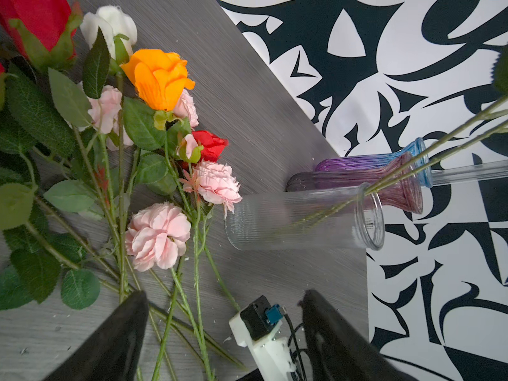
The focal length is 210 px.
<question>Which side, right or left, should the arm veer to avoid clipping the pink ruffled bloom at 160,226?</question>
<answer>right</answer>
<question>To tap the white rose at 110,19 on the edge nearest to the gripper, which edge should the gripper aim for, right or left as seen by the camera?</question>
<answer>right</answer>
<question>Is more or less of the pink ruffled bloom found on the photo's left half than on its right half?</question>
<answer>more</answer>
<question>Sweeping sideways from the photo's centre, which direction gets you to the white rose at 110,19 before you hit the edge, right or left?</question>
<answer>left</answer>
